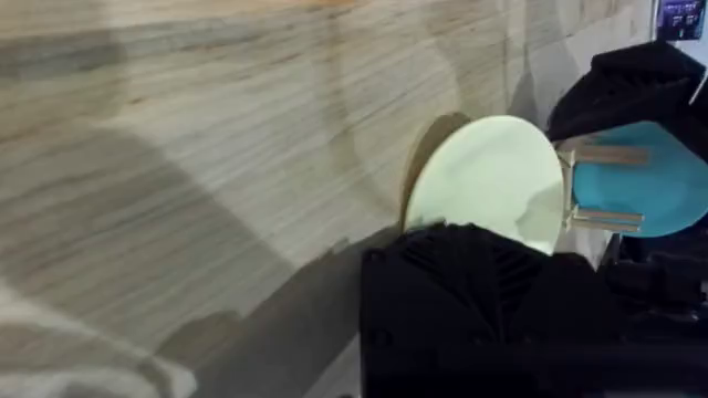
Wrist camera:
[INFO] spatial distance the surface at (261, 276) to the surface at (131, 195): 5.0cm
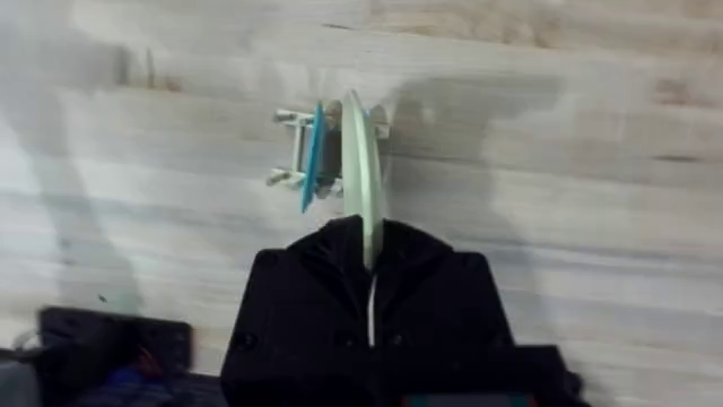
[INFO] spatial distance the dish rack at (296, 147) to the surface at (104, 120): 23.7cm
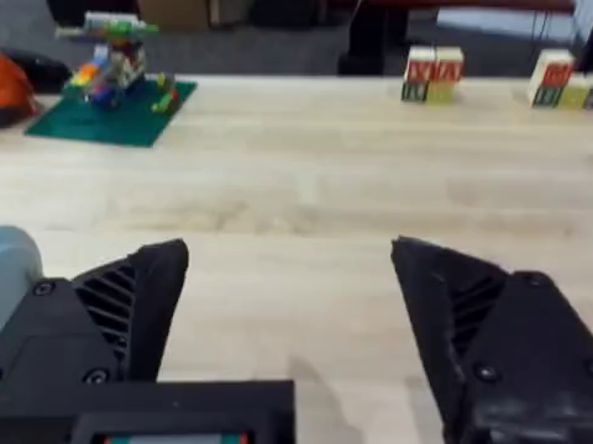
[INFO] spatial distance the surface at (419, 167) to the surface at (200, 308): 26.8cm
